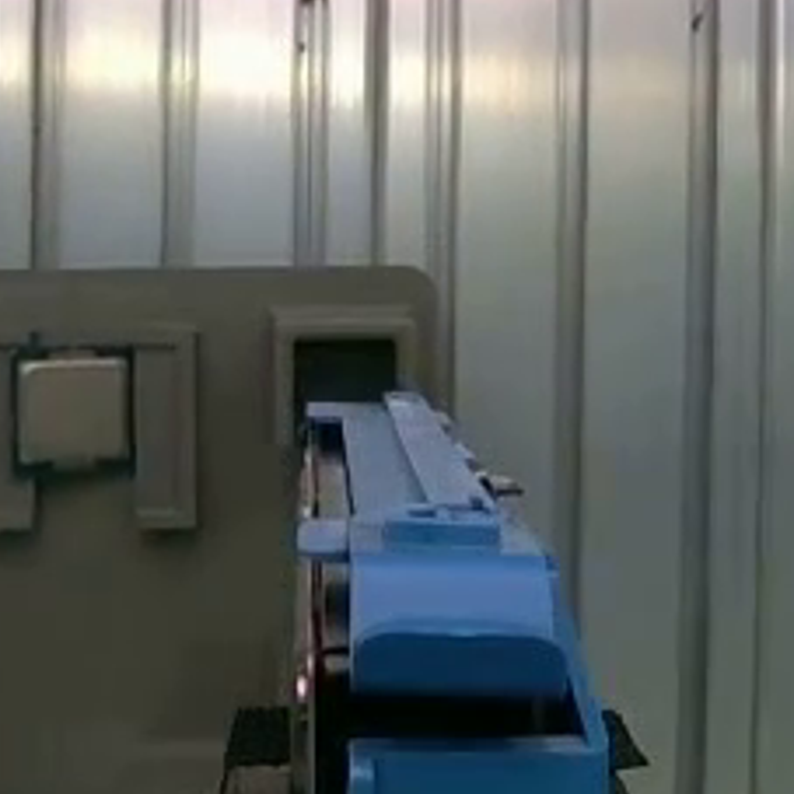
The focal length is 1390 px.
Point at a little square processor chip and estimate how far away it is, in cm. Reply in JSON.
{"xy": [78, 414], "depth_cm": 40.5}
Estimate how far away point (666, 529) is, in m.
0.424
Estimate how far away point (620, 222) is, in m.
0.426
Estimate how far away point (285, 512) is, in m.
0.412
